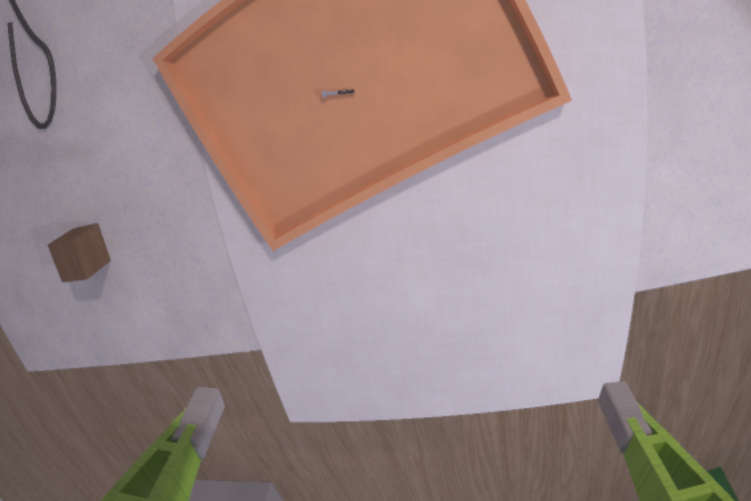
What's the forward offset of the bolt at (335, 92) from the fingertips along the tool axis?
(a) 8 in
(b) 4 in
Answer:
(a)
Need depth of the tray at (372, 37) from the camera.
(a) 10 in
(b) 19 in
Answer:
(a)
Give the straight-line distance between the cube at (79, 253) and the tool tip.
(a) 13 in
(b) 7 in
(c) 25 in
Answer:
(a)
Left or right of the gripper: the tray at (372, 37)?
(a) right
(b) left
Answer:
(b)
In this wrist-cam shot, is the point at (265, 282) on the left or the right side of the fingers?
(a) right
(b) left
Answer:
(b)
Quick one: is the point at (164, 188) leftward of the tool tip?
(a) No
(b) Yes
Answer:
(b)
